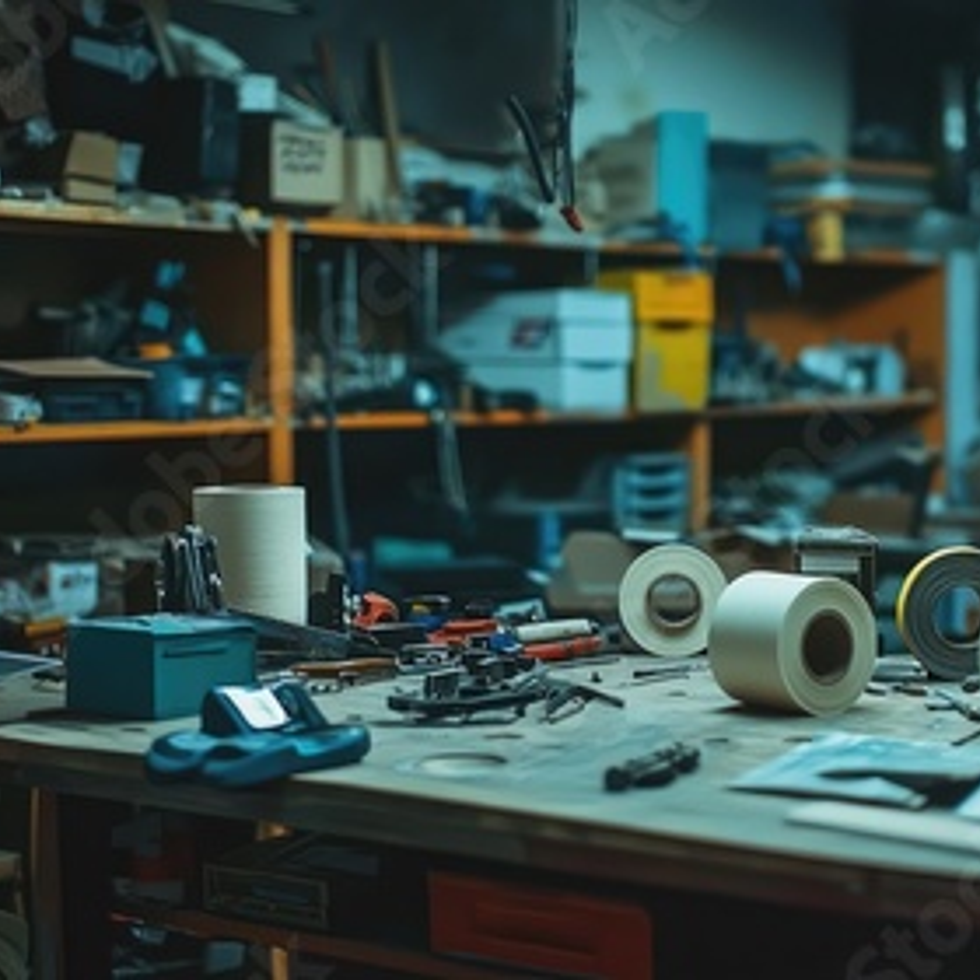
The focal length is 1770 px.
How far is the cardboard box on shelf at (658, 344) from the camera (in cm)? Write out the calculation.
Opposite edges: (656, 268), (656, 412)
Physical span ≈ 34.5 cm
Span in pixels = 412 − 268 = 144 px
Depth = focal length × physical span ÷ span in pixels = 1770 × 34.5 ÷ 144 = 424.1 cm
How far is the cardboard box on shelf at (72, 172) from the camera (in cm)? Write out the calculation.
Opposite edges: (22, 168), (118, 167)
Physical span ≈ 16.7 cm
Span in pixels = √((118 − 22)² + (168 − 167)²) = 96 px
Depth = focal length × physical span ÷ span in pixels = 1770 × 16.7 ÷ 96 = 307.9 cm
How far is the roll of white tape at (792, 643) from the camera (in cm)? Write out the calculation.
Opposite edges: (707, 643), (876, 643)
Physical span ≈ 16.6 cm
Span in pixels = 876 − 707 = 169 px
Depth = focal length × physical span ÷ span in pixels = 1770 × 16.6 ÷ 169 = 173.9 cm
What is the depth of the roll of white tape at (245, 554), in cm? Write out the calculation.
Opposite edges: (258, 484), (258, 616)
Physical span ≈ 14.9 cm
Span in pixels = 616 − 484 = 132 px
Depth = focal length × physical span ÷ span in pixels = 1770 × 14.9 ÷ 132 = 199.8 cm
